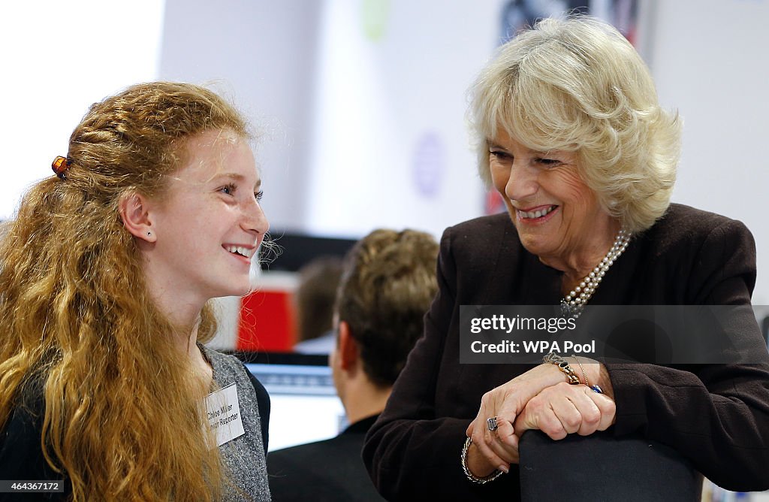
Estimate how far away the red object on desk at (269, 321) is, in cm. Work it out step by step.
Edge pixels: (267, 290), (267, 351)
Actual size ≈ 28.8 cm
Size in the image = 351 - 290 = 61 px
Focal length ≈ 820 px
Depth = focal length · actual size / size in the image = 820 · 28.8 / 61 = 387.1 cm
